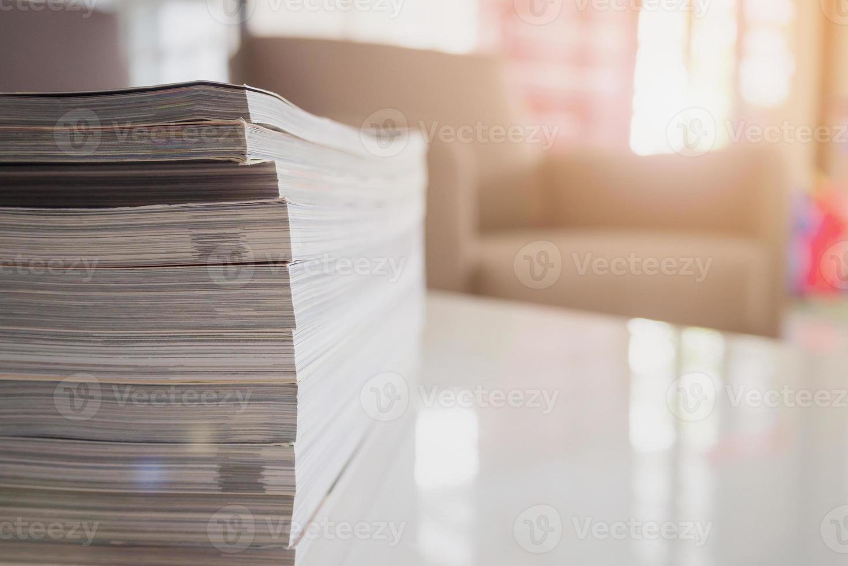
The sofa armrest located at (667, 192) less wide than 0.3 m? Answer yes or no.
Yes.

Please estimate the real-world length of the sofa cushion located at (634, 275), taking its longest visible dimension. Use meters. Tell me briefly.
Around 0.53 m long.

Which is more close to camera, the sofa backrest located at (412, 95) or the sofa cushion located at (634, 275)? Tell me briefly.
The sofa cushion is the nearer one.

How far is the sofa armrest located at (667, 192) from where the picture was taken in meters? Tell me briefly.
Maybe 2.02 m.

